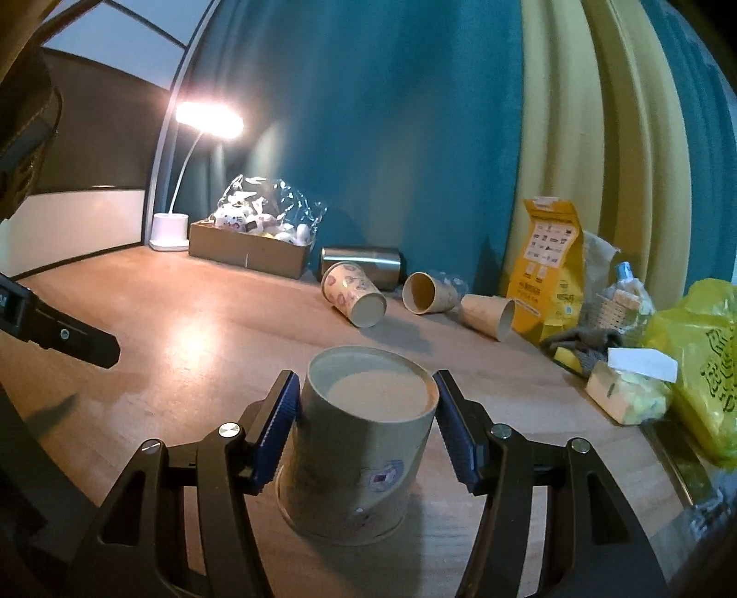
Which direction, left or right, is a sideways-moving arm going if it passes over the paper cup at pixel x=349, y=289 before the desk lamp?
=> Left.
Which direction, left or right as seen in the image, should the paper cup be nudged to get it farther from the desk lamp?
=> Right.
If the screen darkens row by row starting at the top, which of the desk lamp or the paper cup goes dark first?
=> The desk lamp.
